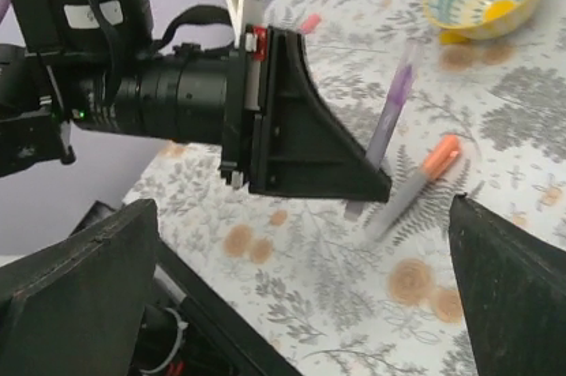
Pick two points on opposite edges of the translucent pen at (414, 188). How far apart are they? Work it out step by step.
Actual size ≈ 11.5 cm
Endpoints: (371, 237), (458, 139)
Size in the image = √((458 − 371)² + (237 − 139)²) = 131 px
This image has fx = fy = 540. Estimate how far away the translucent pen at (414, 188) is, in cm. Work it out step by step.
Depth = focal length × actual size / size in the image = 540 × 11.5 / 131 = 47.4 cm
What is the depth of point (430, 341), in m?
0.405
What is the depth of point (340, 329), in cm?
45.4
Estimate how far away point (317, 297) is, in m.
0.485
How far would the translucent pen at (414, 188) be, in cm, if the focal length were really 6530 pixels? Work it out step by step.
Depth = focal length × actual size / size in the image = 6530 × 11.5 / 131 = 573.2 cm
